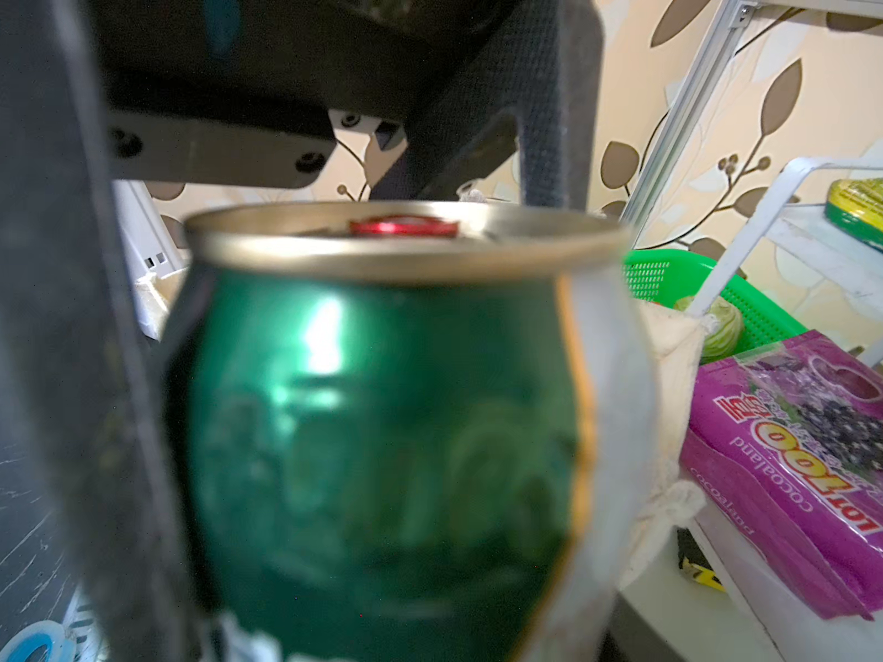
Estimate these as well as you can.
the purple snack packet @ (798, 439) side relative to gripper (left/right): right
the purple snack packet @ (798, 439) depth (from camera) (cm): 22.4
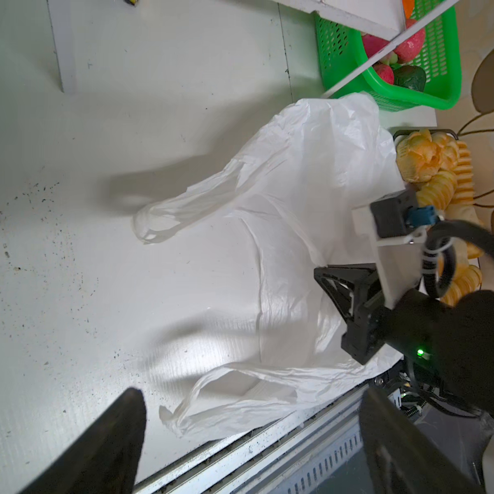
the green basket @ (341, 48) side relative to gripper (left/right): right
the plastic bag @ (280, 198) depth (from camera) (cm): 36.6
